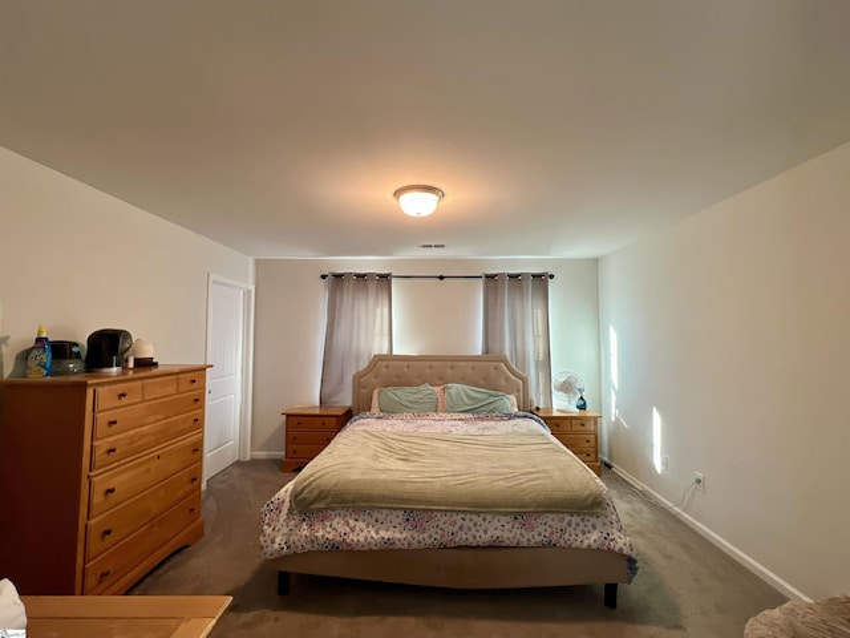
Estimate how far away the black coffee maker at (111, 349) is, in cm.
228.3
